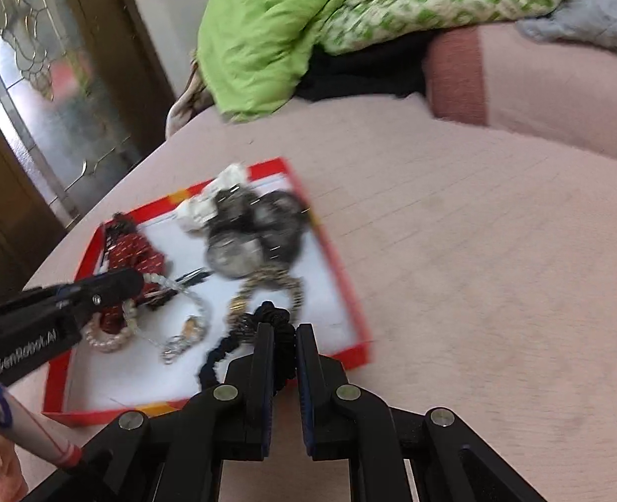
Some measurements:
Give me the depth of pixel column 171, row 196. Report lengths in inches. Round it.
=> about 14in
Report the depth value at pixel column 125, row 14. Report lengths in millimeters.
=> about 646mm
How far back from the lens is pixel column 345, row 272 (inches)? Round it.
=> about 10in
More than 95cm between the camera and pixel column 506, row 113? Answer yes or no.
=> no
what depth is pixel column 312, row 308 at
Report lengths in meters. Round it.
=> about 0.22m
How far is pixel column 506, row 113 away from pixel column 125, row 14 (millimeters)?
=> about 1110mm
